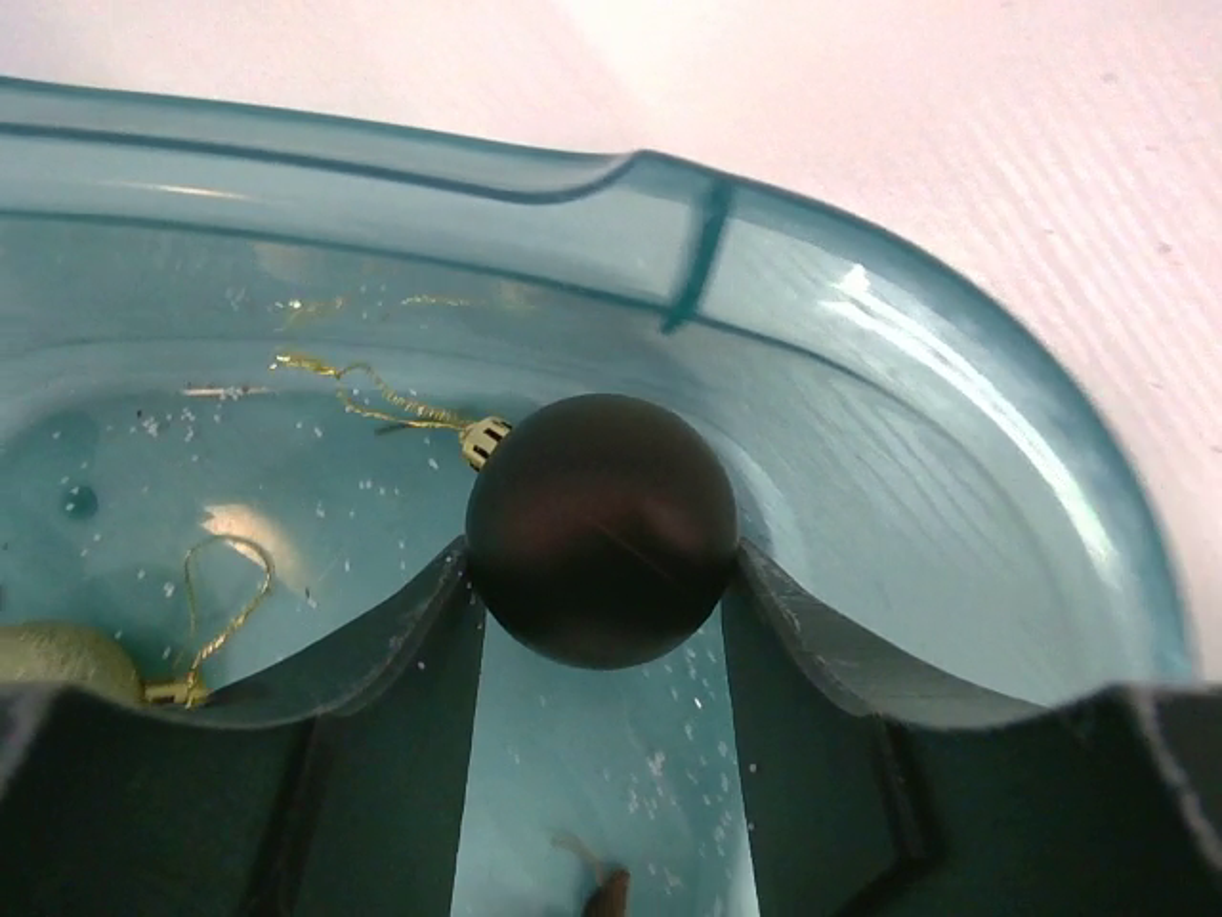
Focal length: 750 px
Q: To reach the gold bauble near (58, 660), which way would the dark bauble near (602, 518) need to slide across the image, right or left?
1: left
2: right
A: 1
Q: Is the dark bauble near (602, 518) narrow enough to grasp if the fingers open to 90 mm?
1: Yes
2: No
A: 1
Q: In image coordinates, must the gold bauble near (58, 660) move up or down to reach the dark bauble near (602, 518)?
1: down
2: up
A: 2
